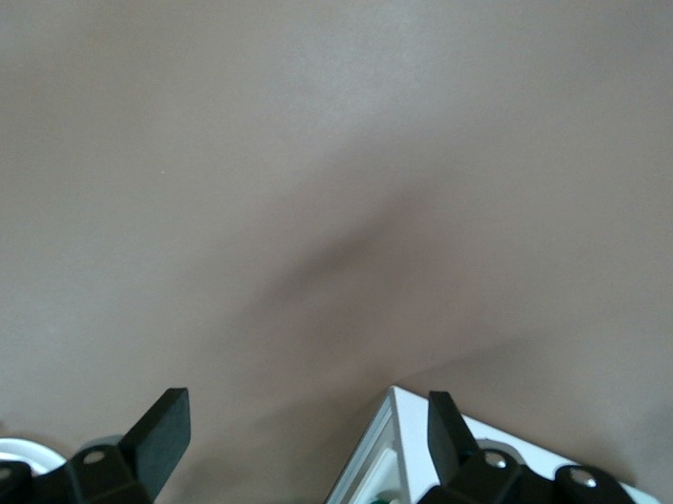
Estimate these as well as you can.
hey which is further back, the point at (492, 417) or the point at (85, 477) point at (492, 417)
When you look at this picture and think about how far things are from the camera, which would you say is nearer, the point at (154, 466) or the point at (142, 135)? point at (154, 466)
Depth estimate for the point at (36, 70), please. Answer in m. 0.375
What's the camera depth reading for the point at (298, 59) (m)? 0.364
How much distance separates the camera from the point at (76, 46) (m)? 0.368
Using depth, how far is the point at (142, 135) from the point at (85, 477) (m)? 0.359
